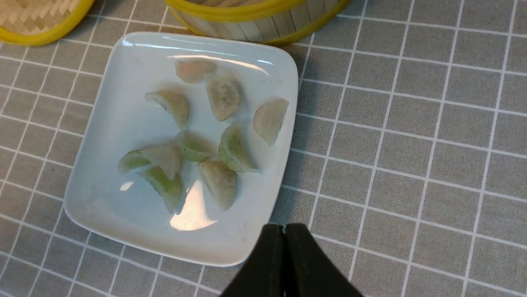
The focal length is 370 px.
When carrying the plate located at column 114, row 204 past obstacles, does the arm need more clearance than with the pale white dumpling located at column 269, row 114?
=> yes
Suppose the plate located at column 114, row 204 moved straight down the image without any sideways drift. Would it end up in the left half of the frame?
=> yes
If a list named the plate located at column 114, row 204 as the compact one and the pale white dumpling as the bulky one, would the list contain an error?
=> yes
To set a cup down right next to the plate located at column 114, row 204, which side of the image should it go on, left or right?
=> left
